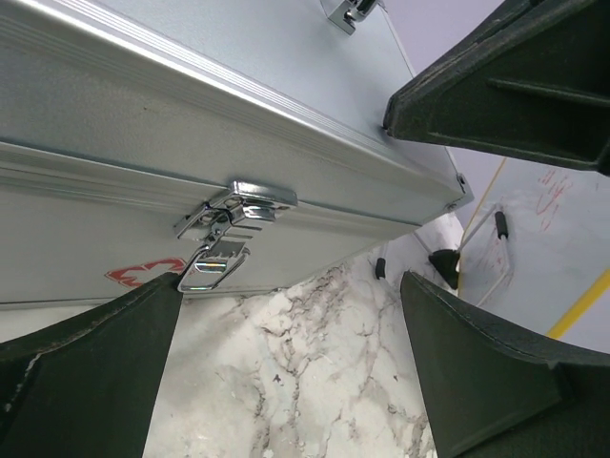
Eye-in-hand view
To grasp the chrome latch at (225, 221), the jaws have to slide left.
